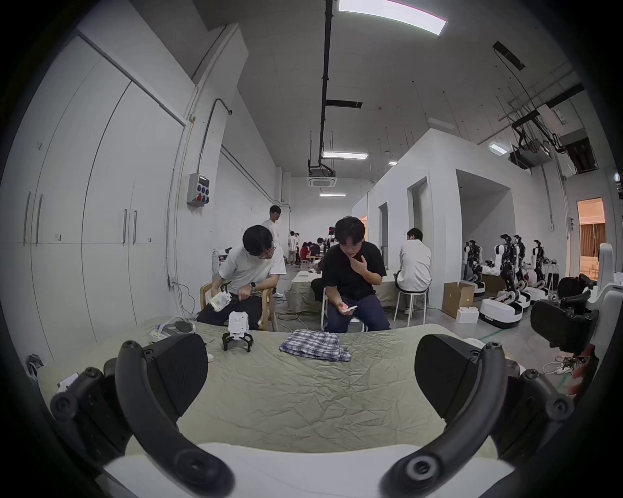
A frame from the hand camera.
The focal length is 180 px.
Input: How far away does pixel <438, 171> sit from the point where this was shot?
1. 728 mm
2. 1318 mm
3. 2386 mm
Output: 3. 2386 mm
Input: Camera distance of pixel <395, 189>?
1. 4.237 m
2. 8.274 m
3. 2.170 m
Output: 1. 4.237 m
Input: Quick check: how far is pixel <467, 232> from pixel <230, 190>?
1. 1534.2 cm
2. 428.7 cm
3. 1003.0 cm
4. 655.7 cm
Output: 4. 655.7 cm
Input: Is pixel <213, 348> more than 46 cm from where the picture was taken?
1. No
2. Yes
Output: 2. Yes
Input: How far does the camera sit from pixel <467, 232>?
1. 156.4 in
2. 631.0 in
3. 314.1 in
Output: 1. 156.4 in
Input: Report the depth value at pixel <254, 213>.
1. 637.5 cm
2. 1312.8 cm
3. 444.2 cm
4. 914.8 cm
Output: 1. 637.5 cm
